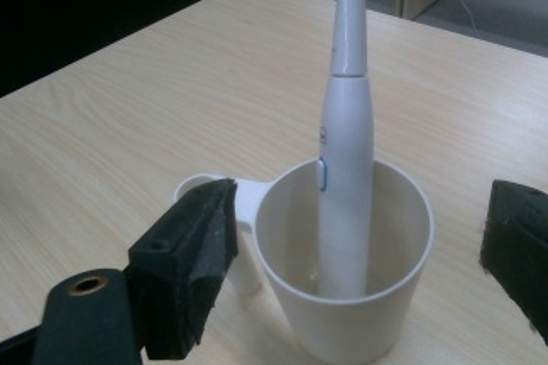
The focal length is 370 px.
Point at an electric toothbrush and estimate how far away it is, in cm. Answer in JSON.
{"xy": [345, 142], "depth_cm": 15.2}
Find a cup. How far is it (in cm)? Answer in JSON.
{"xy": [344, 330], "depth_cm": 15.6}
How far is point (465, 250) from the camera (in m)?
0.25
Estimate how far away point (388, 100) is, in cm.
36.2
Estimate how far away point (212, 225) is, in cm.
8.2
